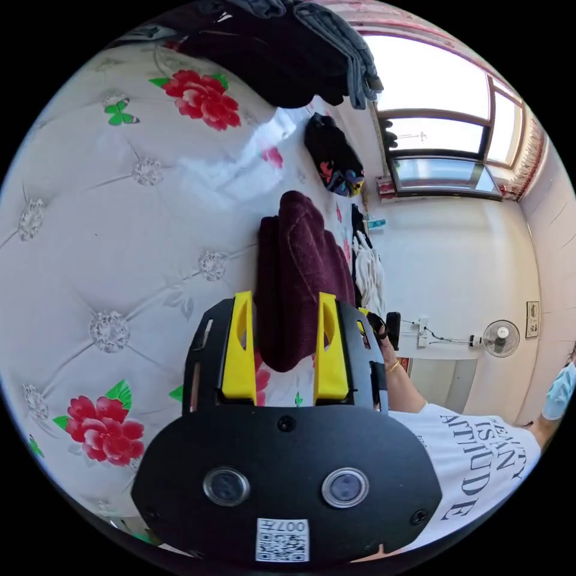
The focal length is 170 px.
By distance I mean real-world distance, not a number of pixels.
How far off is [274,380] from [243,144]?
1.340ft

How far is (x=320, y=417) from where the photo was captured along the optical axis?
48mm

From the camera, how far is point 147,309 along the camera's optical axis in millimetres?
117

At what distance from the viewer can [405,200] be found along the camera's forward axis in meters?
1.623

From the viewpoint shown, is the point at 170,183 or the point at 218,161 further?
the point at 218,161

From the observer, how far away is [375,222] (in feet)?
6.210

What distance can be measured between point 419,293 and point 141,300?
7.230 ft

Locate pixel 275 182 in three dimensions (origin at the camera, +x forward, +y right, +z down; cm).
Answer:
(29.3, -3.1, -21.8)

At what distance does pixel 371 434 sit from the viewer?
4.1cm

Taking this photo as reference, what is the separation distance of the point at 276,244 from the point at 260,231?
0.124 ft

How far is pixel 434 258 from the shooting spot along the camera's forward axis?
1522 mm

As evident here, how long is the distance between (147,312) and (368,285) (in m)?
1.087

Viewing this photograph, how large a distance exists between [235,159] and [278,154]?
0.153 metres

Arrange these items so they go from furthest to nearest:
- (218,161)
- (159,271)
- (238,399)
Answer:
(218,161), (159,271), (238,399)

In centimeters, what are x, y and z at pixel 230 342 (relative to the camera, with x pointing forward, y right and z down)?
(8.0, -3.1, 2.5)

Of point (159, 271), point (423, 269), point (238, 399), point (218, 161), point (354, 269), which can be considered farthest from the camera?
point (423, 269)

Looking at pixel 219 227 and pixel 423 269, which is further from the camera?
pixel 423 269

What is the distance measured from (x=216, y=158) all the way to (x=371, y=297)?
111.2cm

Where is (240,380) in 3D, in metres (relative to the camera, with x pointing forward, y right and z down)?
(0.065, -0.022, 0.037)

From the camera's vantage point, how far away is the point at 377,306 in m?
1.067

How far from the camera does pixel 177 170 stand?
131mm

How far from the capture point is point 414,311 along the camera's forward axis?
1.646m

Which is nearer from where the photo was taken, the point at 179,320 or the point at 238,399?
the point at 238,399
